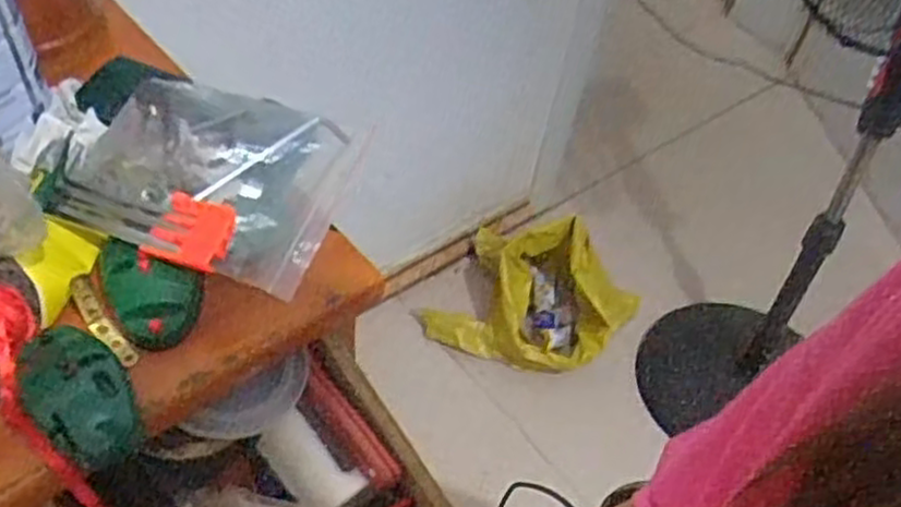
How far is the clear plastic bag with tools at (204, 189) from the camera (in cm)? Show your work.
Edges: (66, 155), (322, 241)
Physical size ≈ 20.4 cm
Apparent size = √((322 - 66)² + (241 - 155)²) = 270 px
Focal length ≈ 820 px
Distance = focal length × physical size / apparent size = 820 × 20.4 / 270 = 62.0 cm
